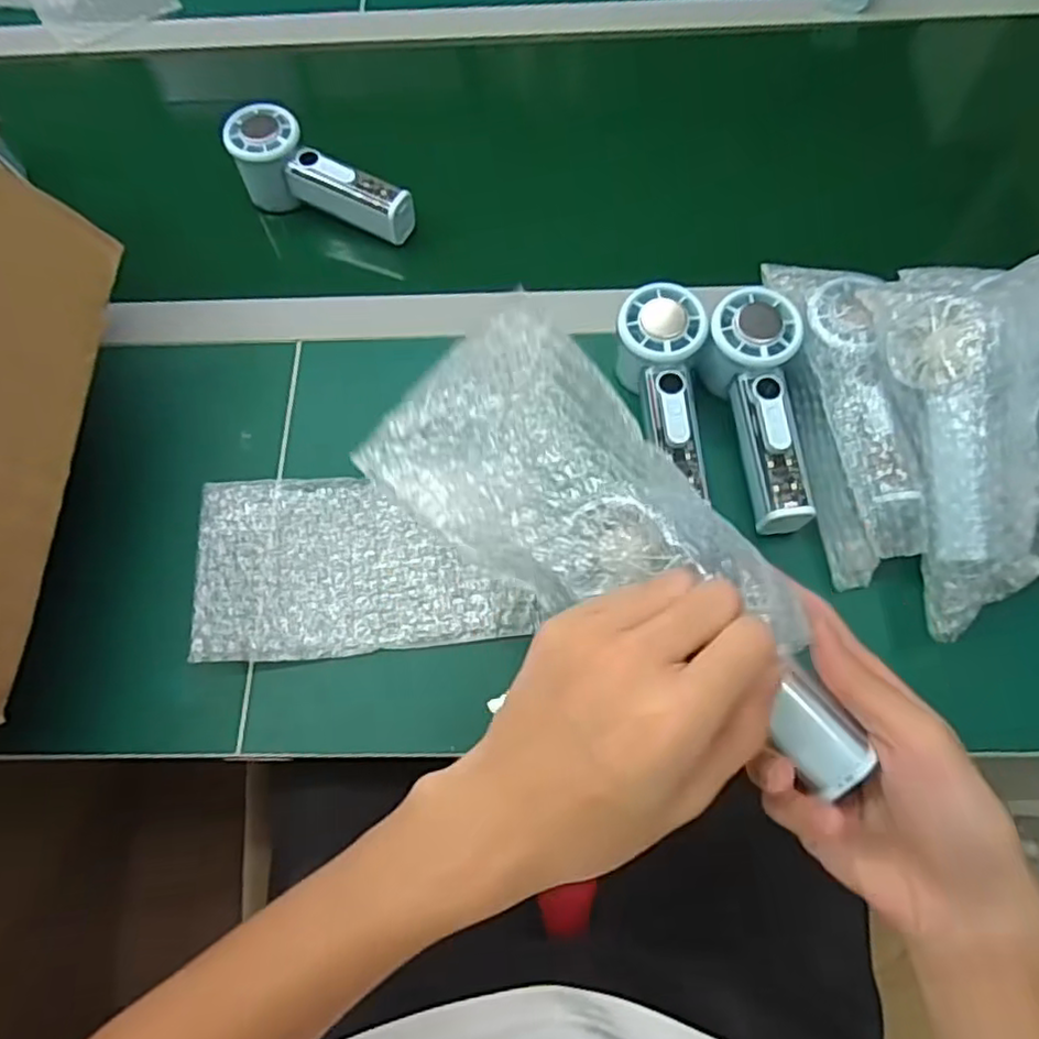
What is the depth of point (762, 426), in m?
0.440
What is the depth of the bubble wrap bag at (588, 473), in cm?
31.3
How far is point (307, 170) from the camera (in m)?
0.537
